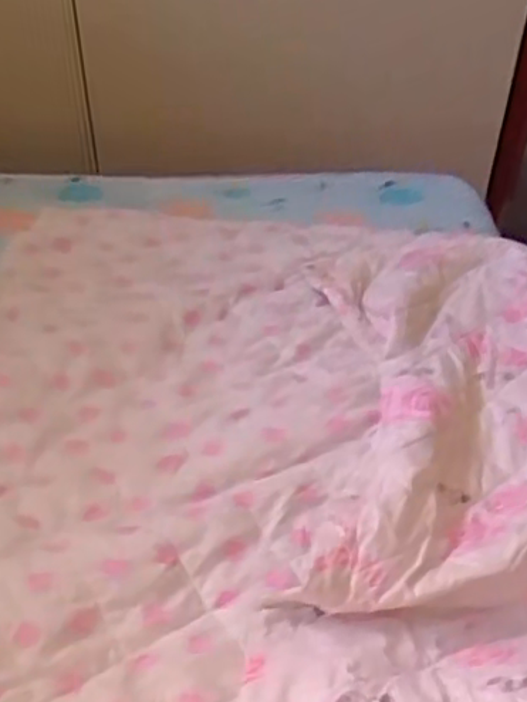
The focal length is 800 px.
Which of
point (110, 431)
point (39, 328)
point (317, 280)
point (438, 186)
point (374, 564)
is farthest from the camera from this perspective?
point (438, 186)

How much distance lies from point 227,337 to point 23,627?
53.3 centimetres

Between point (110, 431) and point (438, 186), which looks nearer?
point (110, 431)

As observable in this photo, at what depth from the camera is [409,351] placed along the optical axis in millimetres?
1105

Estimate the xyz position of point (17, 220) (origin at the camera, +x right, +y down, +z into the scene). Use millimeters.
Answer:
(-423, -220, 1396)

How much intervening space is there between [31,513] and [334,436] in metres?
0.390

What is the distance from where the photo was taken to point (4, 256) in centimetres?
133.1

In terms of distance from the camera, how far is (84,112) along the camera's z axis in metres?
2.153

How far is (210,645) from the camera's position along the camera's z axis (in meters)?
0.790

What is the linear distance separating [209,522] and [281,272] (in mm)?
531

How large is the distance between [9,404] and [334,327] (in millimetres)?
480

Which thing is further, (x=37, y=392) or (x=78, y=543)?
(x=37, y=392)

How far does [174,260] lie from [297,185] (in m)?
0.337

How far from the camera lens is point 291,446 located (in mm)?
1011

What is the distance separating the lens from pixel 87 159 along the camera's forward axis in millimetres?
2587

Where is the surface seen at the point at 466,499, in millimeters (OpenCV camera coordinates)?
(234, 172, 920)

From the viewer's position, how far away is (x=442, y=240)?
1.380 metres

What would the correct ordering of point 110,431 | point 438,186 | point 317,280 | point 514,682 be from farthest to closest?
point 438,186
point 317,280
point 110,431
point 514,682

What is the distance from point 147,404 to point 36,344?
19.5cm

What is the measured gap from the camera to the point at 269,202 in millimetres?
1517

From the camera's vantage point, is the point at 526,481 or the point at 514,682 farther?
the point at 526,481

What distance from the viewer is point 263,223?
1452 millimetres

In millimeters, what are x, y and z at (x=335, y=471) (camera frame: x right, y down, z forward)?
(90, 150, 989)
